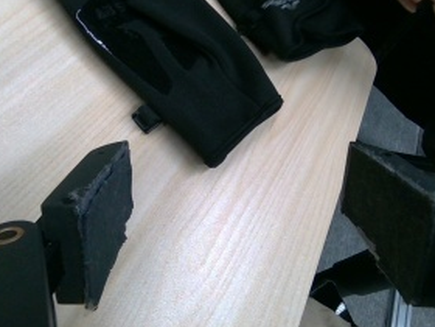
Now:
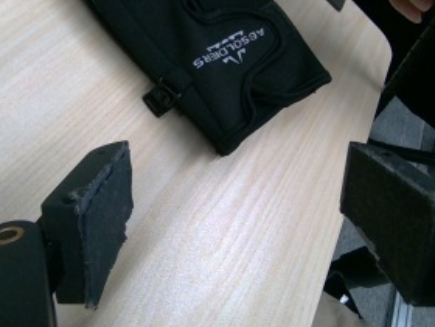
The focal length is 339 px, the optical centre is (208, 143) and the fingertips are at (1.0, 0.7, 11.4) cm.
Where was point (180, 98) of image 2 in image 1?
[166, 116]
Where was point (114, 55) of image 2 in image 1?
[103, 78]
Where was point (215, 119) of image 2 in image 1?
[200, 134]
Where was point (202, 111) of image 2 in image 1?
[188, 126]
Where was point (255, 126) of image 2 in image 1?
[236, 141]
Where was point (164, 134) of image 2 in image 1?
[154, 148]
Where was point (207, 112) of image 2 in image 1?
[194, 128]
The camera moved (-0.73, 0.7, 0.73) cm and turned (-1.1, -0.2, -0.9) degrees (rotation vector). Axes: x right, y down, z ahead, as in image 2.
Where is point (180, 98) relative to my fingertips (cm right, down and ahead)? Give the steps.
Same point in image 1: (166, 116)
Lens distortion: small
Corrected for the turn = (166, 116) rotated by (1.1, 0.2, 0.9) degrees = (168, 109)
Disparity in x = 168 − 180 = -12 px
Pixels from centre = 168 − 208 = -40 px
Depth = (focal length × move right − pixels from centre × move ahead) / disparity = (339 × (-0.73) − (-40) × 0.73) / (-12) = (-247.47 − (-29.2)) / (-12) = -218.27 / (-12) = 18.2 cm
Right of the camera = (x − centre x) × depth / focal length = (180 − 208) × 18.2 / 339 = -1.5 cm
Down from the camera = (y − centre y) × depth / focal length = (98 − 143) × 18.2 / 339 = -2.4 cm
From the fingertips = (right, down, depth) − fingertips = (-1.5, -2.4, 18.2) − (1.0, 0.7, 11.4) = (-2.5, -3.1, 6.8) cm
Between the fingers? no
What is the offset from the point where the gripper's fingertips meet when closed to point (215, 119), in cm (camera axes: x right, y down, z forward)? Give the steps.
Same point in image 1: (200, 134)
Lens distortion: small, but the point shifts too little to triangulate reliably
Depth ≈ 17.7 cm
Right of the camera = (x − centre x) × depth / focal length = (215 − 208) × 17.7 / 339 = 0.4 cm
Down from the camera = (y − centre y) × depth / focal length = (119 − 143) × 17.7 / 339 = -1.3 cm
From the fingertips = (right, down, depth) − fingertips = (0.4, -1.3, 17.7) − (1.0, 0.7, 11.4) = (-0.6, -2.0, 6.3) cm
Between the fingers? no
